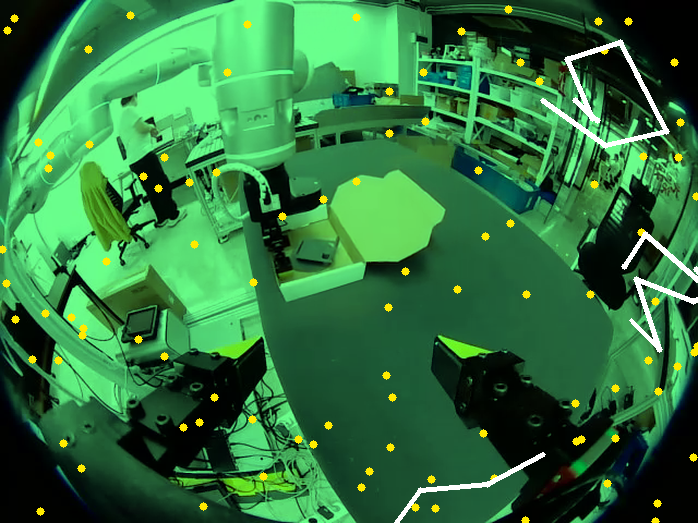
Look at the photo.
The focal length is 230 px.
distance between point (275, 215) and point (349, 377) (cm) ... 25.7
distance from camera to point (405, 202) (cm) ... 43.9
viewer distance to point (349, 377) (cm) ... 28.5
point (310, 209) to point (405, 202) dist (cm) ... 19.3
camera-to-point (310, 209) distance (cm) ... 36.1
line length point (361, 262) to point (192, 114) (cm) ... 336.3
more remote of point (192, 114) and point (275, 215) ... point (192, 114)
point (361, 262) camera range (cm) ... 39.7
